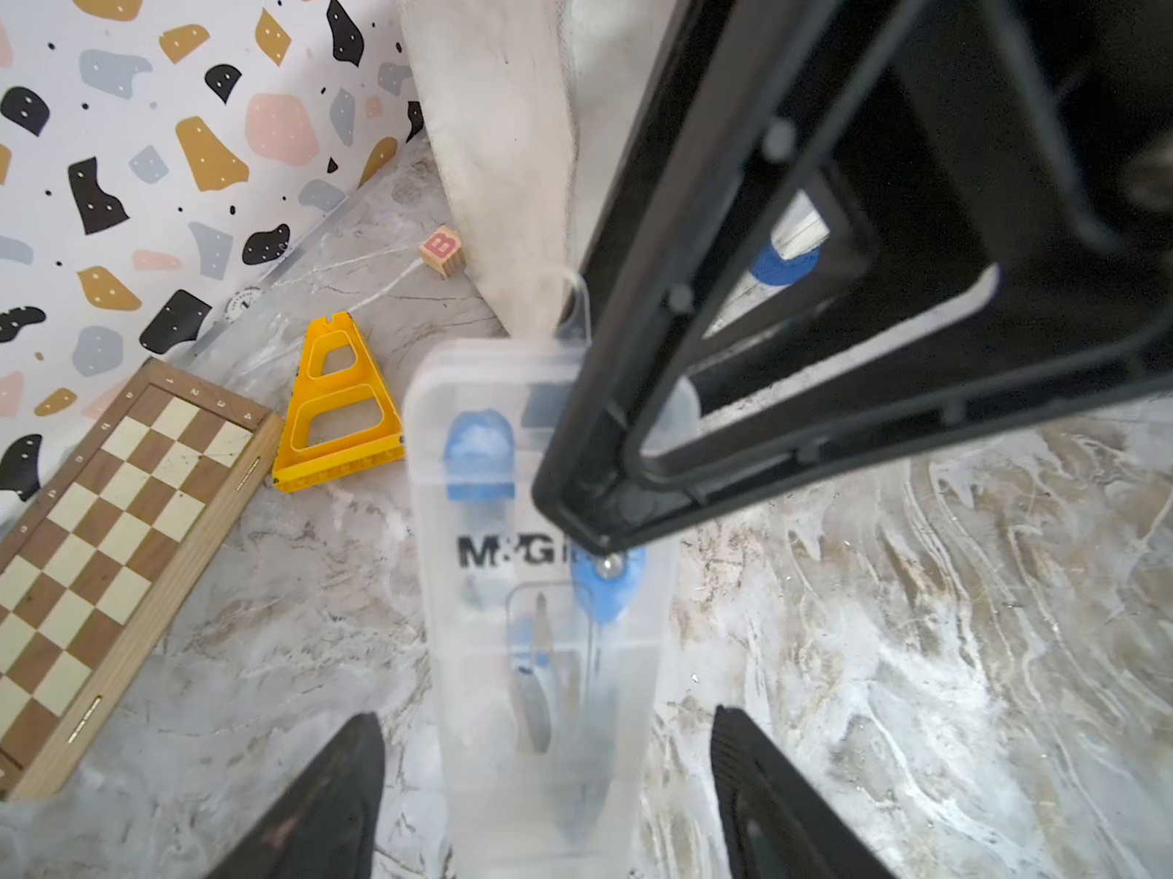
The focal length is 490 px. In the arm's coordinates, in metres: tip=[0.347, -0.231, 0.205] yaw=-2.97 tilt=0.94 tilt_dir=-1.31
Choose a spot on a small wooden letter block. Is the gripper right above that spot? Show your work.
Small wooden letter block: at (440, 251)
Where the gripper would land: (595, 728)
Offset right in the picture ≈ -0.108 m
Offset up in the picture ≈ 0.318 m
Picture right, in the arm's axes = (cos(yaw), sin(yaw)) = (cos(-2.97), sin(-2.97)) = (-0.985, -0.171)
Picture up, in the arm's axes = (-sin(yaw), cos(yaw)) = (0.171, -0.985)
Move = offset right × picture right + offset up × picture up = -0.108 × (-0.985, -0.171) + 0.318 × (0.171, -0.985) = (0.161, -0.295) m
Target = tip + move = (0.347, -0.231) + (0.161, -0.295) = (0.508, -0.526) m
Length of the move = √(0.161² + (-0.295)²) = 0.336 m
Lined up (within 0.02 m)? 0.336 ≥ 0.02, so no
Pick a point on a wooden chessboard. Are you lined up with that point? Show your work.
Wooden chessboard: at (11, 685)
Where the gripper would land: (595, 728)
Offset right in the picture ≈ -0.331 m
Offset up in the picture ≈ 0.023 m
Picture right, in the arm's axes = (cos(yaw), sin(yaw)) = (cos(-2.97), sin(-2.97)) = (-0.985, -0.171)
Picture up, in the arm's axes = (-sin(yaw), cos(yaw)) = (0.171, -0.985)
Move = offset right × picture right + offset up × picture up = -0.331 × (-0.985, -0.171) + 0.023 × (0.171, -0.985) = (0.330, 0.034) m
Target = tip + move = (0.347, -0.231) + (0.330, 0.034) = (0.677, -0.197) m
Length of the move = √(0.330² + 0.034²) = 0.332 m
Lined up (within 0.02 m)? 0.332 ≥ 0.02, so no
